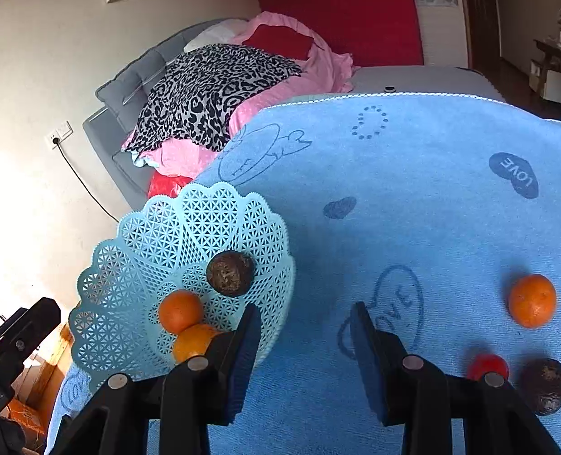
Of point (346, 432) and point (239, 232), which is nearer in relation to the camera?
point (346, 432)

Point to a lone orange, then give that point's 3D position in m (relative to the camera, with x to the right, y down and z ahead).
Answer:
[532,301], at (0.168, 0.049, 0.124)

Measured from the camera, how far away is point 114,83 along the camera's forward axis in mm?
1258

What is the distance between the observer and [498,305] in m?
0.155

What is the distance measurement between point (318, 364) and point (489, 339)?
0.126 metres

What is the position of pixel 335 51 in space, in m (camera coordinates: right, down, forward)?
(0.591, -2.073, 2.750)

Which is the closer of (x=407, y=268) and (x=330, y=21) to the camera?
(x=407, y=268)

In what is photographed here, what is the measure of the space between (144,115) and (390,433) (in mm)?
1695

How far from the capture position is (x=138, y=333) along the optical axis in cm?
23.0

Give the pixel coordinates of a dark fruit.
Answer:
[546,386]

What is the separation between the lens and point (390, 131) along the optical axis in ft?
1.118

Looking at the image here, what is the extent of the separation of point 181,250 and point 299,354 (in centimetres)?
16.4

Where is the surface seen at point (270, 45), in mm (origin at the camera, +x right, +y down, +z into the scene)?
(-86, -1173, 1527)

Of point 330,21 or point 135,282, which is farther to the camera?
point 330,21

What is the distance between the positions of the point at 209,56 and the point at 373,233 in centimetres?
146.0

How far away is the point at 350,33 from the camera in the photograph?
2.534 metres

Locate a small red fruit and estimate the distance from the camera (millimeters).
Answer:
(487, 366), 116 millimeters

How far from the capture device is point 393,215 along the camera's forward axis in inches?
9.73

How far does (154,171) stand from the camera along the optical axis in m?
1.487

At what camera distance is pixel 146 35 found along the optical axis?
5.081 feet
